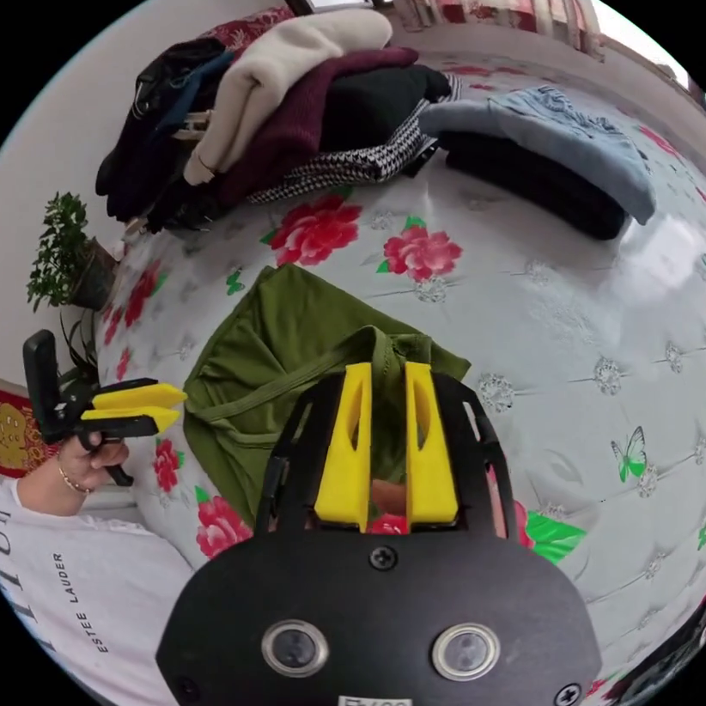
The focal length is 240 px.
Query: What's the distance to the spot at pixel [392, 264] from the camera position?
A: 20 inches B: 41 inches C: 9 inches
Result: C: 9 inches
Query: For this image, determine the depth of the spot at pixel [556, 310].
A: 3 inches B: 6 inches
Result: B: 6 inches
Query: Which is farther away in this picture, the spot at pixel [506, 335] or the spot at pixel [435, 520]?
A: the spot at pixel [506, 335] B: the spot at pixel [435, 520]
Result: A: the spot at pixel [506, 335]
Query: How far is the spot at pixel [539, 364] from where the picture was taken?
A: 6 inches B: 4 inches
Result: A: 6 inches
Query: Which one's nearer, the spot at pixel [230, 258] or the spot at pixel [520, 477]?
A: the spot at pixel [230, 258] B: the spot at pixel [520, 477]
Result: B: the spot at pixel [520, 477]
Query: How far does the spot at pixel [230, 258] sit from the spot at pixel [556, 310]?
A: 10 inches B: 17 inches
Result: B: 17 inches
